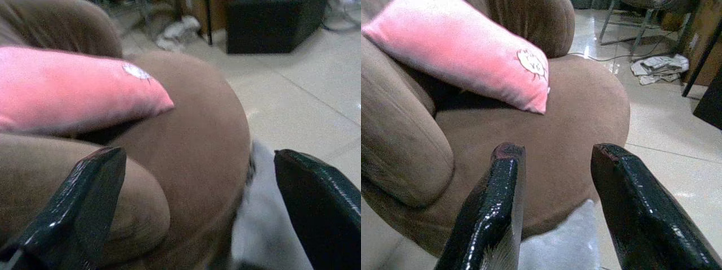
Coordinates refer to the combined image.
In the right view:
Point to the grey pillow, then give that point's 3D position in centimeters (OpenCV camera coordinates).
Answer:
(559, 247), at (3.2, 19.7, 39.5)

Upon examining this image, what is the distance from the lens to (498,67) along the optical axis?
1.616 ft

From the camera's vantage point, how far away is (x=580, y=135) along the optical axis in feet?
1.674

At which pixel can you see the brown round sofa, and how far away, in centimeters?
[574,112], 55.8 centimeters

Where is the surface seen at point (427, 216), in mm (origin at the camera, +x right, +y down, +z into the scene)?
(-206, 151, 416)

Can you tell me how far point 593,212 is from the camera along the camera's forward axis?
17.78 inches

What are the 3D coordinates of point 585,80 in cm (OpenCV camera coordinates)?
(13.1, -15.6, 67.9)

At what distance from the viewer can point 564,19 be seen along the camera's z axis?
0.796 meters

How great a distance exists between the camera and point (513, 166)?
0.236ft

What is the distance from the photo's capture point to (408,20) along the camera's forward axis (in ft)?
1.432

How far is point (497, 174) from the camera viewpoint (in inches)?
2.68

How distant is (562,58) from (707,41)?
922mm

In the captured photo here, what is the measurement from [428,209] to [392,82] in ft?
0.744

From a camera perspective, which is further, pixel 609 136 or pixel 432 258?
pixel 432 258

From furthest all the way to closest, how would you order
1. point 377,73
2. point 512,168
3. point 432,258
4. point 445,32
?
point 432,258 → point 445,32 → point 377,73 → point 512,168

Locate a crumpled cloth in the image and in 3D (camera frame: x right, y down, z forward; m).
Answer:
(657, 65), at (0.729, -0.426, 1.432)

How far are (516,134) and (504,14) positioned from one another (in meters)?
0.470

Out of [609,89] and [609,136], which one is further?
[609,89]

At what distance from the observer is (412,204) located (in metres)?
0.394

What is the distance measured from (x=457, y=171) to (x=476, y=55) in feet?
0.791
